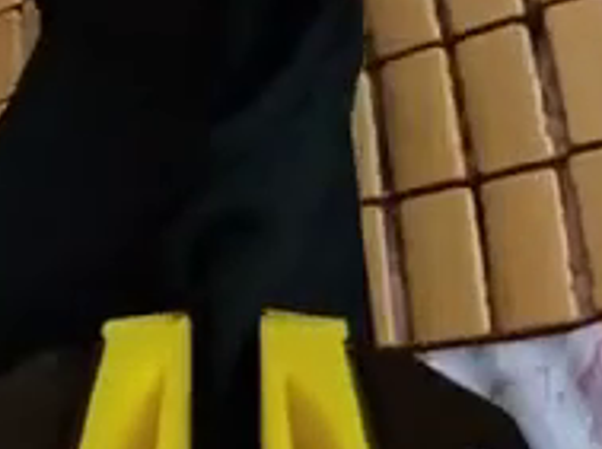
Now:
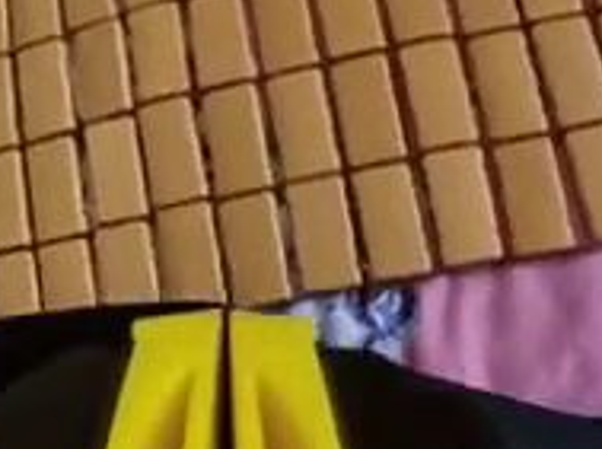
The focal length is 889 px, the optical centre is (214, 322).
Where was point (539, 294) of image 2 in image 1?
out of view
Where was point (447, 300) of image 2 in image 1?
out of view
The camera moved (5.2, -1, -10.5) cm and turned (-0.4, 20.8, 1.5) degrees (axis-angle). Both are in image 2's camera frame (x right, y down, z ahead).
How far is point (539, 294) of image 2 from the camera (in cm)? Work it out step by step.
Same point in image 1: out of view, so can't triangulate
Depth by eye ≈ 29.4 cm
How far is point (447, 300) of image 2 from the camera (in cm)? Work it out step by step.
Same point in image 1: out of view, so can't triangulate
Depth by eye ≈ 30.3 cm
